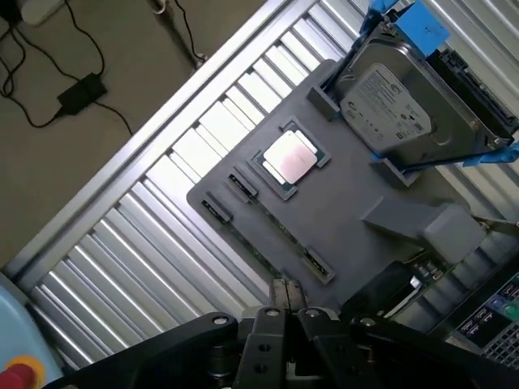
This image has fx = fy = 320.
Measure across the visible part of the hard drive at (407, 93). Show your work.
True size ≈ 10.3 cm
Edges: (358, 40), (465, 157)
Apparent size = √((465 − 358)² + (157 − 40)²) = 159 px
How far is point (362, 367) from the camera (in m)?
0.075
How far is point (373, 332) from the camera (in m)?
0.098
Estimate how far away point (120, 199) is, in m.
0.336
